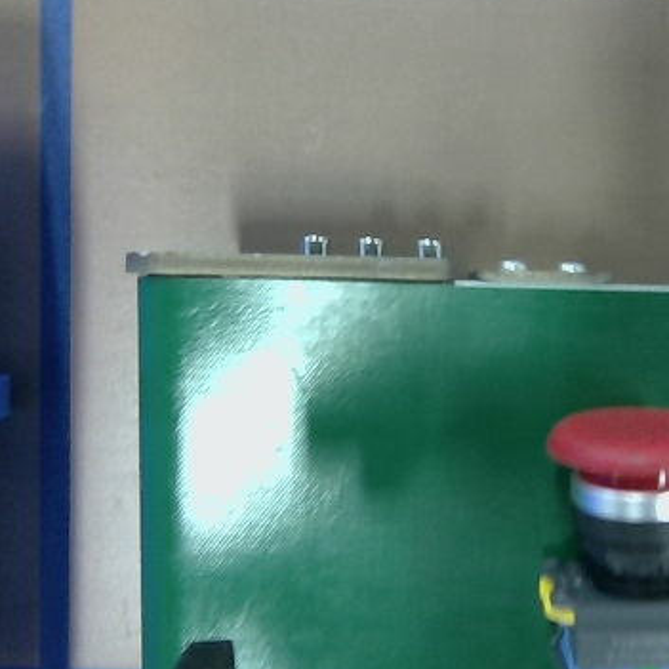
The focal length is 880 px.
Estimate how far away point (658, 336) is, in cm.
22.1
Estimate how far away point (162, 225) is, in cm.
28.5
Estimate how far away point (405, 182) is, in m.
0.283
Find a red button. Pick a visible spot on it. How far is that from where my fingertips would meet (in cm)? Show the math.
Where the fingertips would meet: at (513, 657), depth ≈ 16.0 cm
Red button: at (624, 446), depth ≈ 21.4 cm
Ahead = object depth - fingertip depth = 21.4 - 16.0 = 5.4 cm
Right of the fingertips ≈ 3.1 cm
Down from the fingertips ≈ -3.2 cm
Straight-line distance = √(ahead² + right² + down²) = √(5.4² + 3.1² + (-3.2)²) = 7.0 cm
